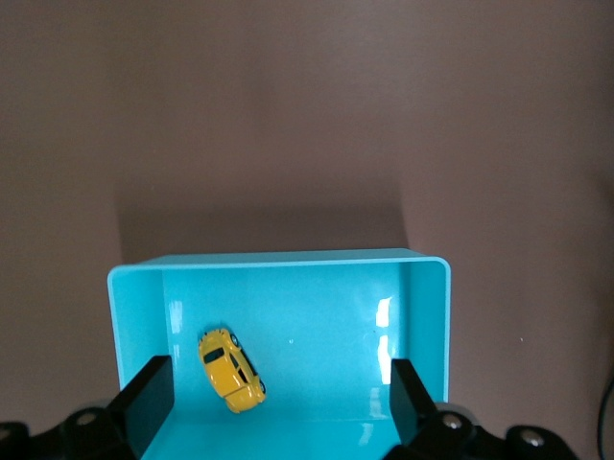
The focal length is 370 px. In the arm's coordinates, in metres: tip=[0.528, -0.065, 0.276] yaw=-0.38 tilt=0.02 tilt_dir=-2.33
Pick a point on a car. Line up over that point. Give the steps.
Car: at (235, 380)
Spot straight below the gripper: (298, 256)
Gap right in the picture ≈ -0.075 m
Gap up in the picture ≈ -0.145 m
Picture right, in the arm's axes = (cos(yaw), sin(yaw)) = (cos(-0.38), sin(-0.38)) = (0.929, -0.371)
Picture up, in the arm's axes = (-sin(yaw), cos(yaw)) = (0.371, 0.929)
Move = gap right × picture right + gap up × picture up = -0.075 × (0.929, -0.371) + (-0.145) × (0.371, 0.929) = (-0.123, -0.107) m
New position = tip + move = (0.528, -0.065) + (-0.123, -0.107) = (0.405, -0.172) m
Length of the move = √((-0.123)² + (-0.107)²) = 0.163 m
Lined up already (within 0.02 m)? 0.163 ≥ 0.02, so no
